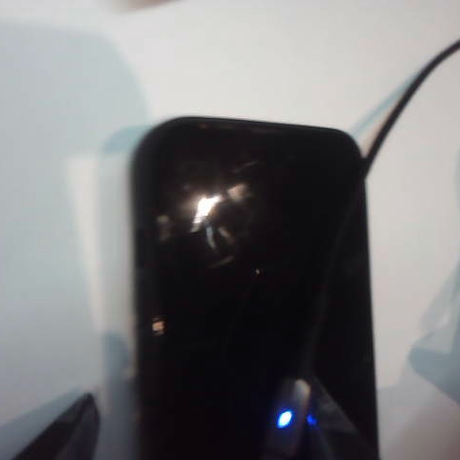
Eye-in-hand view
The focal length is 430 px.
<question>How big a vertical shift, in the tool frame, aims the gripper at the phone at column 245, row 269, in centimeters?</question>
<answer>Up 1.3 cm</answer>
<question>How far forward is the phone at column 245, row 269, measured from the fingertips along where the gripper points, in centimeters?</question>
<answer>3.3 cm</answer>
